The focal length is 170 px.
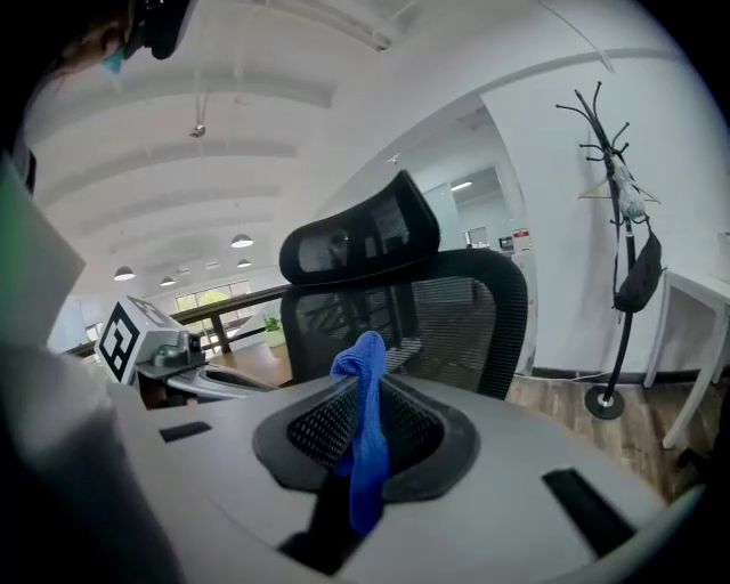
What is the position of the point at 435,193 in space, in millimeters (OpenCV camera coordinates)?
(1298, -1943, 3064)

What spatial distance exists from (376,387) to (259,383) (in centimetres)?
12.6

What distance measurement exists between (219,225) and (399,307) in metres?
6.162

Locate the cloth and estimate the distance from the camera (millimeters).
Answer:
[365, 421], 95 millimeters

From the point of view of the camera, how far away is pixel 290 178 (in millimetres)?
3415

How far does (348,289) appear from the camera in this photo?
338mm

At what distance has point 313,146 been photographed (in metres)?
2.424

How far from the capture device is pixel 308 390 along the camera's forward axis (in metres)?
0.076

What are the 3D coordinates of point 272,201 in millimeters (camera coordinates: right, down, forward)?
(-2771, -2535, 4198)

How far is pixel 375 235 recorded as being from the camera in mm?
283

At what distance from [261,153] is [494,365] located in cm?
424.6

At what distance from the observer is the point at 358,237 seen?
0.312 metres

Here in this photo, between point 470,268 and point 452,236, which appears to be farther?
point 452,236

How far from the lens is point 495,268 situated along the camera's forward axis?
7.42 inches

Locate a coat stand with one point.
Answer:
[625,326]

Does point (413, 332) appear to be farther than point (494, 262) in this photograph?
Yes

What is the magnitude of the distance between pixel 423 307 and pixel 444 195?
3534 mm

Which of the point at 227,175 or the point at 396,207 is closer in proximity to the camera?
the point at 396,207

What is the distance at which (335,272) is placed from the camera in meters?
0.345

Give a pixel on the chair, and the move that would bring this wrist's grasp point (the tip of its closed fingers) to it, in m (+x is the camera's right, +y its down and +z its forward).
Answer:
(456, 318), offset (0.129, -0.013, 0.121)
